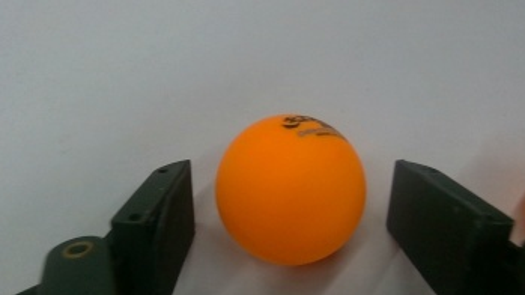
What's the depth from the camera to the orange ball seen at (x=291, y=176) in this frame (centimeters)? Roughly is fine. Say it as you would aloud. seven centimetres
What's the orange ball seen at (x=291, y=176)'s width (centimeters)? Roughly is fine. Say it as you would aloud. four centimetres
